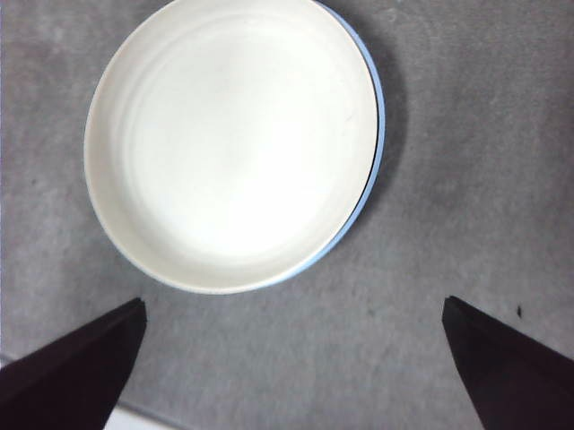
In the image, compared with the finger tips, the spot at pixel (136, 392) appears lower.
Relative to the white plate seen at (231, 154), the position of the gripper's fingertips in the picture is lower.
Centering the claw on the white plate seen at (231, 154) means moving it 1.8 inches to the left and 0.2 inches up.
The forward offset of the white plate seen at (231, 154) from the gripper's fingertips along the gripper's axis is 7.4 inches.
